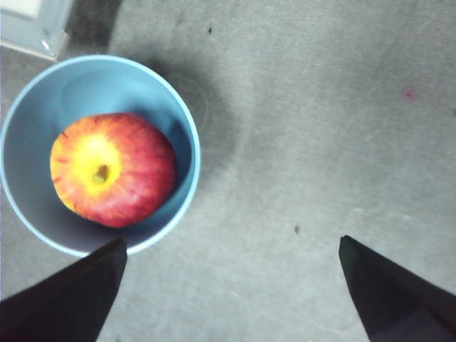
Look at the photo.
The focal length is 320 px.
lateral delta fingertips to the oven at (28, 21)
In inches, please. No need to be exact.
6 to the left
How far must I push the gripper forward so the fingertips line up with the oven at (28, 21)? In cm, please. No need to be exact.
15
